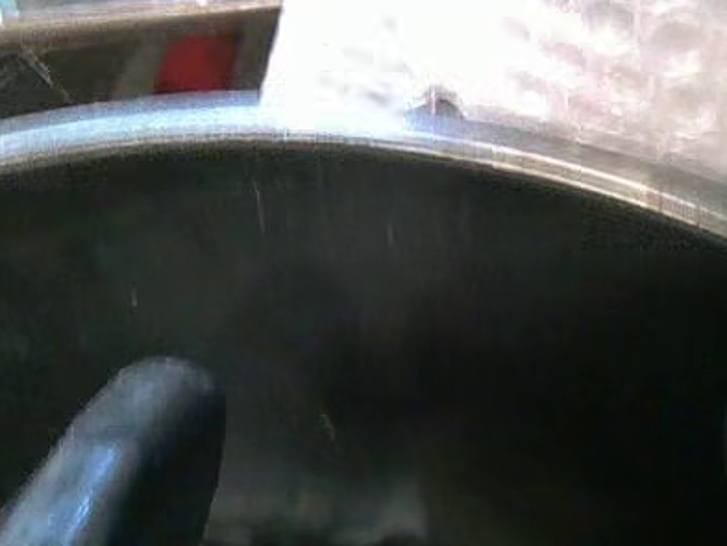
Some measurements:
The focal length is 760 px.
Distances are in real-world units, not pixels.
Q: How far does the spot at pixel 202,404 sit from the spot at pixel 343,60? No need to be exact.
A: 8 cm
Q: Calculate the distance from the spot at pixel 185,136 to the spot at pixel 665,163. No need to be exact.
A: 8 cm
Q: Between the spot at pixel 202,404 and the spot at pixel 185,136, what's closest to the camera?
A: the spot at pixel 202,404
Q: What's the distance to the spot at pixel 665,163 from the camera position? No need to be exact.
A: 11 cm
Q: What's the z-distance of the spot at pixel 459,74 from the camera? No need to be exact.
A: 13 cm
